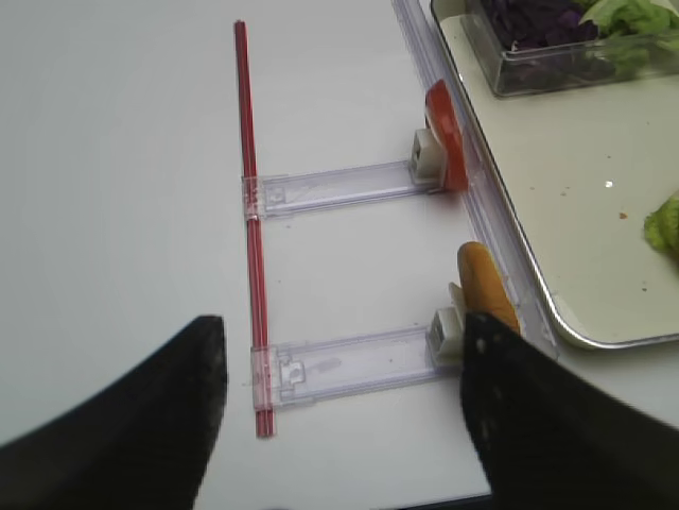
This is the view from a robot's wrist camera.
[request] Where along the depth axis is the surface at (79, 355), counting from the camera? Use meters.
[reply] The depth is 0.344 m.
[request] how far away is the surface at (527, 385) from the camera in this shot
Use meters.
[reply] It's 0.084 m away.
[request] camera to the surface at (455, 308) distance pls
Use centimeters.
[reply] The camera is 30.0 cm from the surface at (455, 308).
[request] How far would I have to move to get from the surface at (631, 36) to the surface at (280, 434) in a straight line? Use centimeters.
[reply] roughly 39.8 cm
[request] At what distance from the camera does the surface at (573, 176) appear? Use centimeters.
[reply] It's 40.3 cm away.
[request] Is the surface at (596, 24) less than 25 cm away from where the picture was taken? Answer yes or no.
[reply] no
